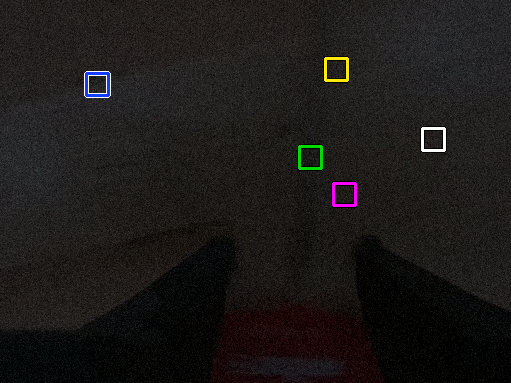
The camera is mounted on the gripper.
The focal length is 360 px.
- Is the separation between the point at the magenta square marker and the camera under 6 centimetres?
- nope
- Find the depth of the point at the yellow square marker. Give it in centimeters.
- 8.8 centimetres
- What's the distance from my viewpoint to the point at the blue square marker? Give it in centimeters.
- 8.8 centimetres
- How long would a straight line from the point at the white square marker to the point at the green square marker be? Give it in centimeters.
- 3.3 centimetres
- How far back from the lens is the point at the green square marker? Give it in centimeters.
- 9.6 centimetres
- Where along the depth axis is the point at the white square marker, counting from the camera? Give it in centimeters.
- 9.5 centimetres
